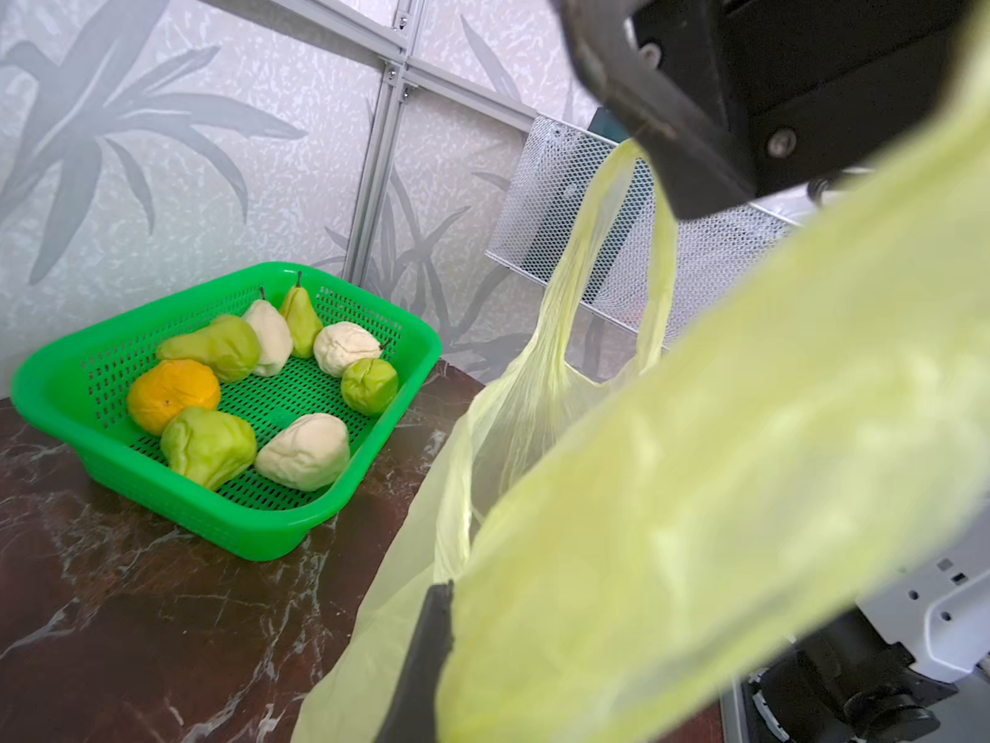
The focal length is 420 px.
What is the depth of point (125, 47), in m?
0.377
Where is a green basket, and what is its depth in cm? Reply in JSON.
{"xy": [57, 394], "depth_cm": 32.1}
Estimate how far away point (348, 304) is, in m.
0.594
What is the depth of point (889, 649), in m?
0.317
